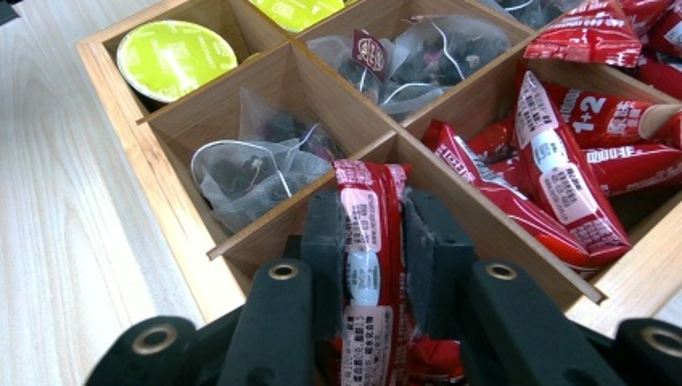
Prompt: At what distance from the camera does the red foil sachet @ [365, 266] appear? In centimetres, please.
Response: Roughly 7.9 centimetres

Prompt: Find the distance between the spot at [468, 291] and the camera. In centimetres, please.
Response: Roughly 6.3 centimetres

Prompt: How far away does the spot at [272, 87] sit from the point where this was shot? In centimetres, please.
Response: Roughly 15.6 centimetres

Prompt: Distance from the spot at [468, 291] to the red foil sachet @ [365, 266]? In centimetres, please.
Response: Roughly 2.3 centimetres

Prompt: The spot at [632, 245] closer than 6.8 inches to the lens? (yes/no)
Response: Yes

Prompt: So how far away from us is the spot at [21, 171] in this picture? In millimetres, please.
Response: Roughly 235 millimetres

